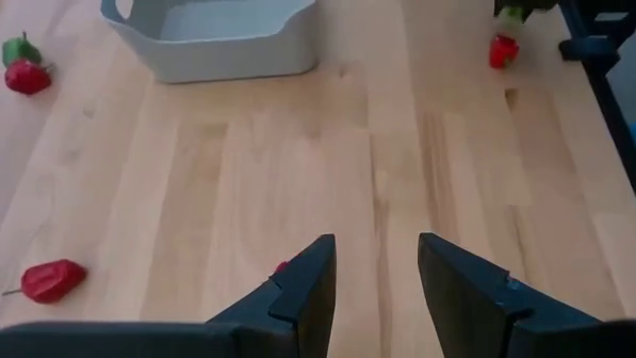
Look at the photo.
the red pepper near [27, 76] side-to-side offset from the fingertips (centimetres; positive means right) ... -33.3
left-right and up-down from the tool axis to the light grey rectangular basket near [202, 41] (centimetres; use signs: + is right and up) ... -13.9, 8.1
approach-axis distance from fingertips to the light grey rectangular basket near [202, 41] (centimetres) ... 24.3
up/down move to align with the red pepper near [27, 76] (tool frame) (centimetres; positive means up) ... 5.1
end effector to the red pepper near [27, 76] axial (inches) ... 10.7
